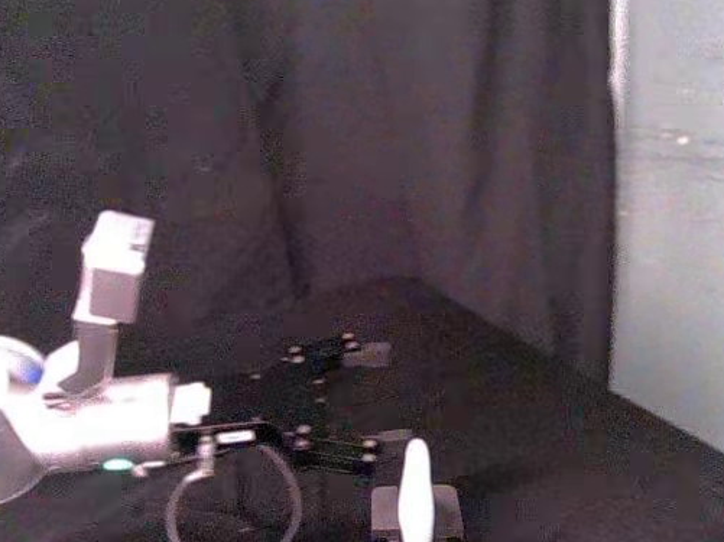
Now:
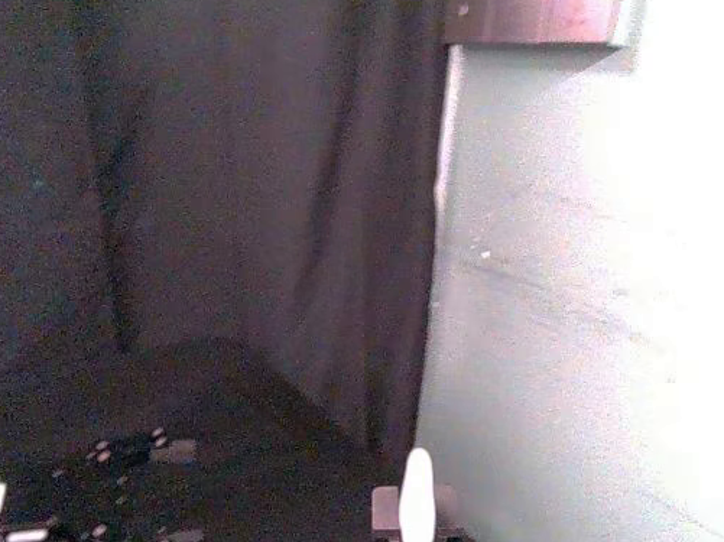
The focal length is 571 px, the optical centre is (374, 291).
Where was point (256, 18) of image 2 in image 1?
out of view
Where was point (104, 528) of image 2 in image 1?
[308, 428]
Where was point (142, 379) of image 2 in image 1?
[322, 318]
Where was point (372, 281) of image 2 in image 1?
[545, 195]
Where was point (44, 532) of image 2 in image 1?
[250, 433]
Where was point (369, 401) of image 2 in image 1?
[555, 329]
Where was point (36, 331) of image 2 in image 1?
[221, 281]
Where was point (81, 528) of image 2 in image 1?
[285, 427]
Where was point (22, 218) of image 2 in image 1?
[195, 171]
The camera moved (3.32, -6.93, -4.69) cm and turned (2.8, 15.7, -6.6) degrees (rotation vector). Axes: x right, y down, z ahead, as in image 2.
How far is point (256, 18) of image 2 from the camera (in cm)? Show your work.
In image 1: out of view, so can't triangulate
Estimated depth ≈ 76.5 cm
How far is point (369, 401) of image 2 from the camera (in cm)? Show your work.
In image 1: (555, 329)
Lens distortion: small
Without the rotation = (555, 329) rotated by (-2.8, -15.7, 6.6) degrees = (387, 366)
Shift in y = 366 - 401 = -35 px
Pixels from centre = 366 - 291 = 75 px
Depth = (focal length × move down - pixels from centre × move ahead) / shift = (571 × (-6.93) - 75 × (-4.69)) / (-35) = (-3957.03 - (-351.75)) / (-35) = -3605.28 / (-35) = 103.0 cm
